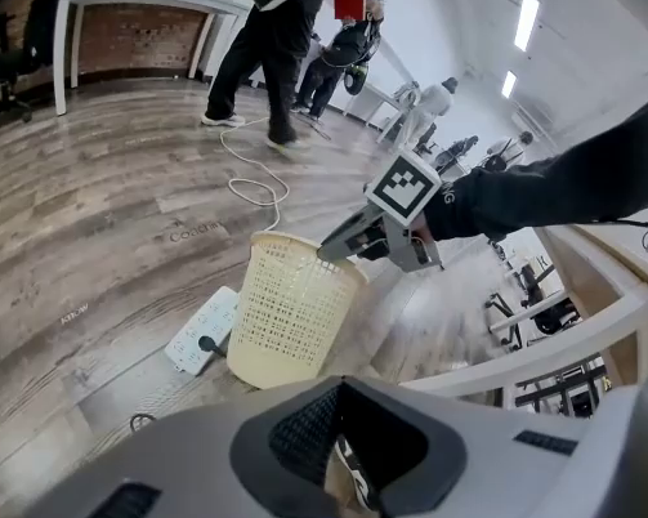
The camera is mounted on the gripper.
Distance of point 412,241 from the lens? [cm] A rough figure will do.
24 centimetres
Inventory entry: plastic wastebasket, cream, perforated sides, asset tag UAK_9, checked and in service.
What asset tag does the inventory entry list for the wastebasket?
The wastebasket's asset tag is listed as UAK_9.
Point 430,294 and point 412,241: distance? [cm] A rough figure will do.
92 centimetres
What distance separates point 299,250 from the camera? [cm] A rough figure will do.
30 centimetres
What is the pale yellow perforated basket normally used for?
Holding trash or laundry
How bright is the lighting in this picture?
The room is brightly lit, with glowing ceiling lights at the upper right.
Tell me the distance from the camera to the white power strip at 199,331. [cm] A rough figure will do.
38 centimetres
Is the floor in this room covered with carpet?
No, it isn't.
